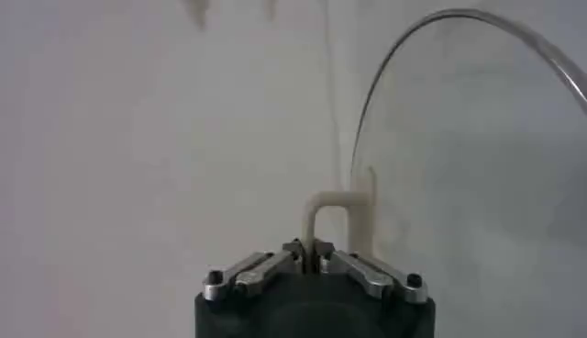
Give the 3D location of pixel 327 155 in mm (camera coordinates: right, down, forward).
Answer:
(63, -32, 567)

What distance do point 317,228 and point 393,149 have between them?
0.862 feet

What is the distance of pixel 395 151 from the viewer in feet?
1.222

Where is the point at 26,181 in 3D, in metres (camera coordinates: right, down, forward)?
(-0.487, 0.015, 0.545)

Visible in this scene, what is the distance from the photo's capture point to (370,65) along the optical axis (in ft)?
1.412

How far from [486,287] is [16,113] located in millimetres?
726

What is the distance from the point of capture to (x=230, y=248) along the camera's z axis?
22.81 inches

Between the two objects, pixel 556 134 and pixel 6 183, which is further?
pixel 6 183

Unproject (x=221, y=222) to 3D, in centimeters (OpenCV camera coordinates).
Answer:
(-13.8, 9.4, 57.2)

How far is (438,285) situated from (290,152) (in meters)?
0.336

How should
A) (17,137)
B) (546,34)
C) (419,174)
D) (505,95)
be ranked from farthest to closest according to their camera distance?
1. (17,137)
2. (419,174)
3. (505,95)
4. (546,34)

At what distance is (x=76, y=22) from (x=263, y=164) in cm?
38.9

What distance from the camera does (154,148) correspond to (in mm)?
546

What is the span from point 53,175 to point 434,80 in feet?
2.073

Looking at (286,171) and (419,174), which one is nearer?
(419,174)

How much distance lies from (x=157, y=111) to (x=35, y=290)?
1.365 feet

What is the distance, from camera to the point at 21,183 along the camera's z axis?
545 millimetres

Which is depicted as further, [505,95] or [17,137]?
[17,137]

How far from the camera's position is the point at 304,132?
1.835 ft

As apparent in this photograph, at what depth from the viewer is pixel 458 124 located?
248 mm

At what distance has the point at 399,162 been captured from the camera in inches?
14.42

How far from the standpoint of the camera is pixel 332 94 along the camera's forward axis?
55.3 centimetres

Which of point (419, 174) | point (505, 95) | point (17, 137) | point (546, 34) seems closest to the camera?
point (546, 34)
